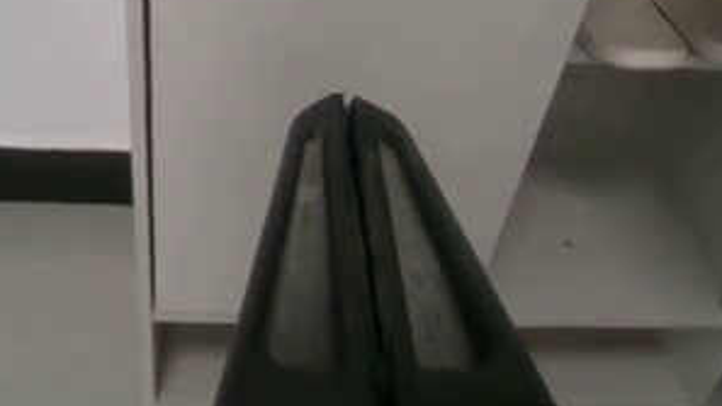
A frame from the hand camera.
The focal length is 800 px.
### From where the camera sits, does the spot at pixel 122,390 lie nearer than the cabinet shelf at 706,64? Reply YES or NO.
NO.

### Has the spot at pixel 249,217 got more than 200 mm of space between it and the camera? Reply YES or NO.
YES.

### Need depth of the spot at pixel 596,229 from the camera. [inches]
Roughly 26.6 in.

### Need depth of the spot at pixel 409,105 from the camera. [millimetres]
Roughly 423 mm.

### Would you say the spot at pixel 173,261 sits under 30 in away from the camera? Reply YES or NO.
YES.

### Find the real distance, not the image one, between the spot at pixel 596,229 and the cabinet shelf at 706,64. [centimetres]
Roughly 19.5 cm.

